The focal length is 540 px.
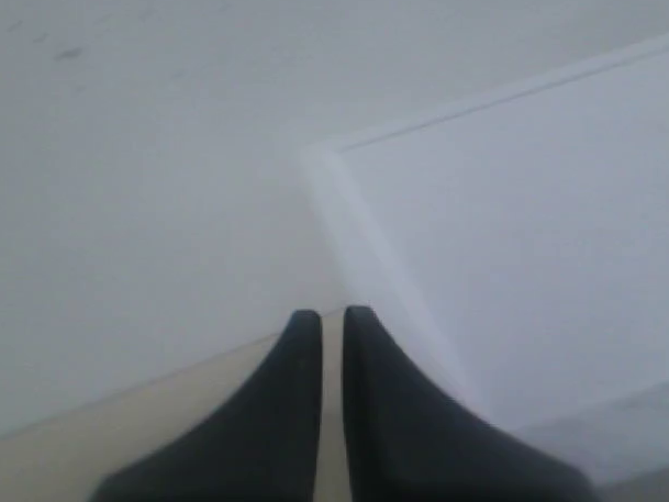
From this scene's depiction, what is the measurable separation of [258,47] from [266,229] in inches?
6.53

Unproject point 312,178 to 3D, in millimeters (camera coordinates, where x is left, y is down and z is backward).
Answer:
(20, -66, -491)

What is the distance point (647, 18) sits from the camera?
49.5 cm

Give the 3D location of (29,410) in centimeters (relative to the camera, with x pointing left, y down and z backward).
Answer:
(28.4, 14.7, -51.3)

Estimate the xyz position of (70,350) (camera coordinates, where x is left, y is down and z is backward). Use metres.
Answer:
(0.240, 0.091, -0.500)

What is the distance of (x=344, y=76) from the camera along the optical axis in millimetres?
442

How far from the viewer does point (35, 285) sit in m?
0.458

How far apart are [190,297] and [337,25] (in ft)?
0.909

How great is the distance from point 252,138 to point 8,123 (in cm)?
17.8

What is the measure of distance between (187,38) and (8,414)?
379mm

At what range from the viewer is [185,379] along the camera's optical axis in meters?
0.540

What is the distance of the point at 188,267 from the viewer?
1.630 feet

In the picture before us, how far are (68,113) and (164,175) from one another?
0.271 feet

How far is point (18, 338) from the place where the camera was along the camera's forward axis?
0.476m

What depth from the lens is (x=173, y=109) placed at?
41.6 cm

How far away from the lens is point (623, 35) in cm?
49.9

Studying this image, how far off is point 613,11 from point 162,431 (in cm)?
55.0

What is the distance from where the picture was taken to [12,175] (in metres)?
0.409
